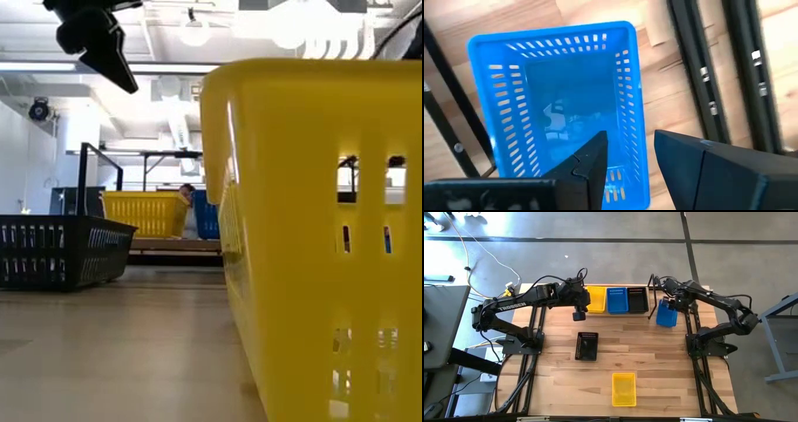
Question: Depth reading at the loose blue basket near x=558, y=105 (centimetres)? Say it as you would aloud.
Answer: Twenty centimetres

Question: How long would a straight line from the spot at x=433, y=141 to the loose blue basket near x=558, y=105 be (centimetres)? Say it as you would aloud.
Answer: Thirteen centimetres

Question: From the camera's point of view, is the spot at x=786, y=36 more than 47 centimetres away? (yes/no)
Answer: No

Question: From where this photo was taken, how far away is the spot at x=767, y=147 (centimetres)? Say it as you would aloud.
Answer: Twenty-one centimetres

